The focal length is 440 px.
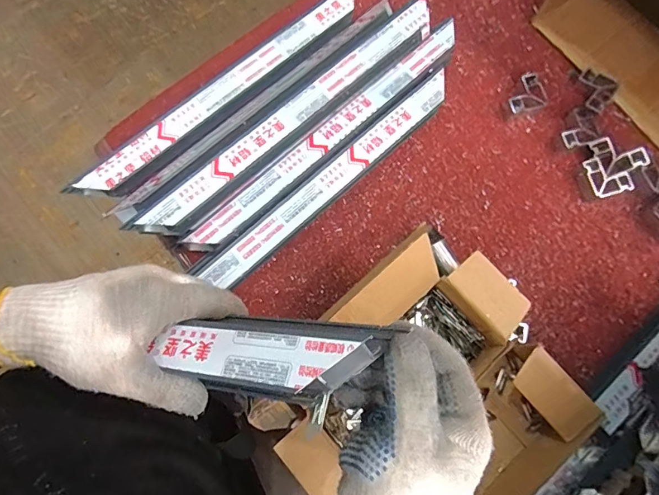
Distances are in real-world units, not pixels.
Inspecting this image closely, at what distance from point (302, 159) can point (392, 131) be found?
118 millimetres

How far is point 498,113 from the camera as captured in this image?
0.581m

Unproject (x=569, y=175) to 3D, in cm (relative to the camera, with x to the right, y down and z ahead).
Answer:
(30.3, -9.1, 56.5)

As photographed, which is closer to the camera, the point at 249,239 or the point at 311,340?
the point at 311,340

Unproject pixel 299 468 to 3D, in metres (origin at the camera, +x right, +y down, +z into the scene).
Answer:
(-0.029, 0.215, 0.422)

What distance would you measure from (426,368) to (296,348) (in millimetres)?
81

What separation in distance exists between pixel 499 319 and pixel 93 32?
5.611 feet

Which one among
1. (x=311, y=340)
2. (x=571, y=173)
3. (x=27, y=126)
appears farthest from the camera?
(x=27, y=126)

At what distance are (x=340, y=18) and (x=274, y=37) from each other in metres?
0.092

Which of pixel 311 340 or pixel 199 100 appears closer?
pixel 311 340

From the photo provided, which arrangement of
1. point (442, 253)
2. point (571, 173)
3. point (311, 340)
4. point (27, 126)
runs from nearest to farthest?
point (311, 340), point (442, 253), point (571, 173), point (27, 126)

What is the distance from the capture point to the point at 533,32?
0.602 meters

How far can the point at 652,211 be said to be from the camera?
21.93 inches

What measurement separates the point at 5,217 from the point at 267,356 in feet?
4.895

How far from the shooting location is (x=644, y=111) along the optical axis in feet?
1.883

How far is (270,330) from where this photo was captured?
0.288 m

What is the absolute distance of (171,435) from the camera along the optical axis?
13.74 inches

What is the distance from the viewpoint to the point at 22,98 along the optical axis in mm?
1481

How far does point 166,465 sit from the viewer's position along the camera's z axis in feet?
1.060

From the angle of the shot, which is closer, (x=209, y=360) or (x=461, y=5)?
(x=209, y=360)

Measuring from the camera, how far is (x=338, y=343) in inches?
10.43

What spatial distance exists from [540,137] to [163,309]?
51.2 centimetres

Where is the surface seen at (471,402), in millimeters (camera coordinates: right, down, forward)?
(90, 98, 281)
